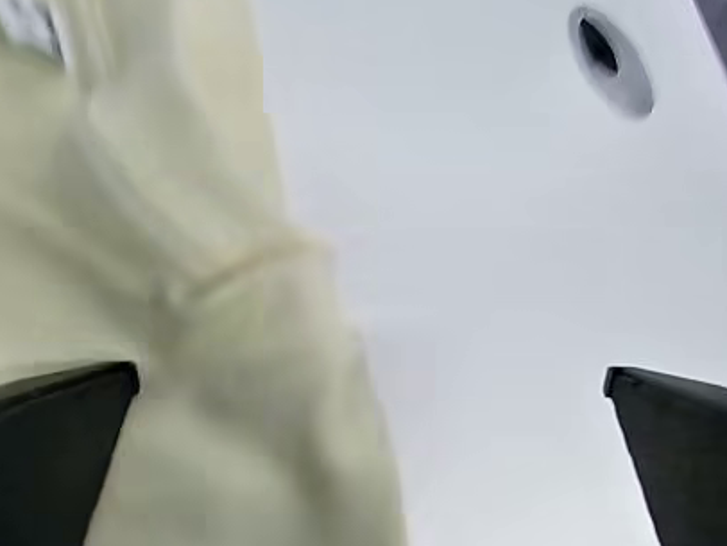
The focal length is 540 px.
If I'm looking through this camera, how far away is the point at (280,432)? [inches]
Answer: Somewhere near 4.0 inches.
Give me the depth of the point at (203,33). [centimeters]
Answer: Around 13.1 centimeters.
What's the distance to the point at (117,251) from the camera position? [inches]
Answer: 4.1 inches or so.
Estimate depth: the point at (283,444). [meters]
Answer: Looks like 0.101 meters.
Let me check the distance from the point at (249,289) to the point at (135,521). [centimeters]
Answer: approx 4.7 centimeters
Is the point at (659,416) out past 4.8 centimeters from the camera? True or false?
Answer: true
